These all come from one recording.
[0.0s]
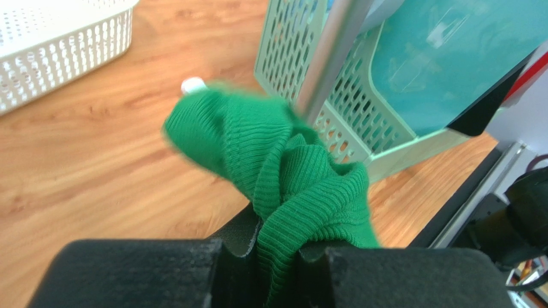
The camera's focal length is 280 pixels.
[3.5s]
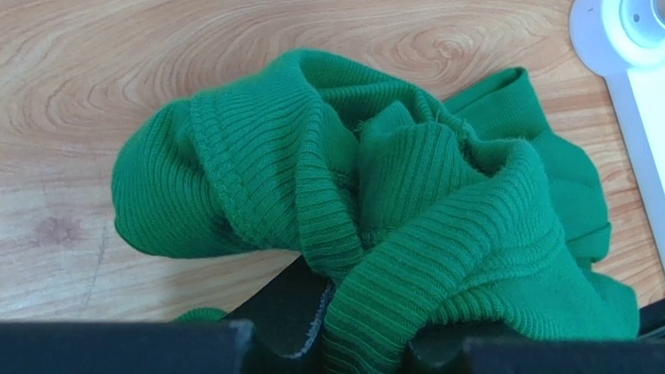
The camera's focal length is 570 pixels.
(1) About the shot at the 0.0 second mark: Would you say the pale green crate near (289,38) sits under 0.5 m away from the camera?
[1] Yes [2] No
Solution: [1]
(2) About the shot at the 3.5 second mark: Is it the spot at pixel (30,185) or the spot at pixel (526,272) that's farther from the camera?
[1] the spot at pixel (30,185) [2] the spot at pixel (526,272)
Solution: [1]
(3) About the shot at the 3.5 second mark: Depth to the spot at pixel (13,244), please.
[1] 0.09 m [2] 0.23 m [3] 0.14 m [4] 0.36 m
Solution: [2]
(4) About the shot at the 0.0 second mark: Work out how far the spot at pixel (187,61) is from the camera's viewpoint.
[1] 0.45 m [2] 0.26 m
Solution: [1]
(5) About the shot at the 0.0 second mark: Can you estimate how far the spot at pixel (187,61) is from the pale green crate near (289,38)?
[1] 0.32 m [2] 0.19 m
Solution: [2]
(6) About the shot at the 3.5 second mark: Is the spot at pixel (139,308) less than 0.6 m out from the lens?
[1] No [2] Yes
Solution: [2]
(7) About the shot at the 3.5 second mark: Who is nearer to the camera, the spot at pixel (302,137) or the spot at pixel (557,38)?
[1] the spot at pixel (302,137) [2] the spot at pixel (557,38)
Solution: [1]
